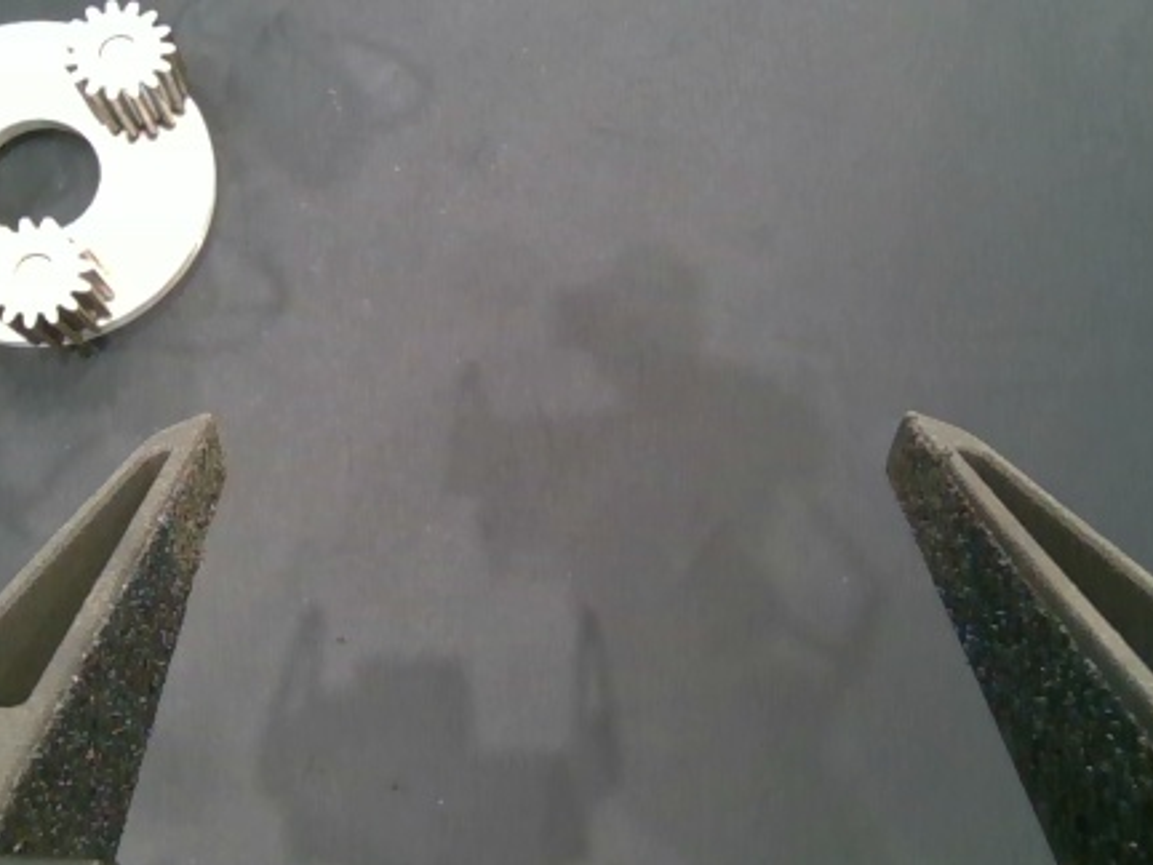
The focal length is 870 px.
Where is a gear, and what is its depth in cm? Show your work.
Pixel: (124, 54)
Edges: (81, 90), (174, 50)
Apparent size = √((174 − 81)² + (90 − 50)²) = 101 px
Actual size ≈ 3.8 cm
Depth = focal length × actual size ÷ apparent size = 870 × 3.8 ÷ 101 = 32.7 cm
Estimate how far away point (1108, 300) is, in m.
0.375
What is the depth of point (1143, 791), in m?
0.074
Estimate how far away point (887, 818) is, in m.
0.330
